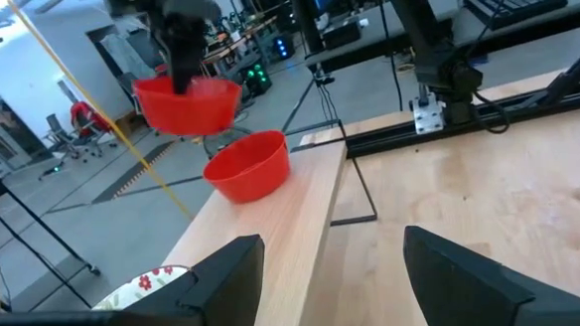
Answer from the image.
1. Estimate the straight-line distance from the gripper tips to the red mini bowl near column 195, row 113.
291 millimetres
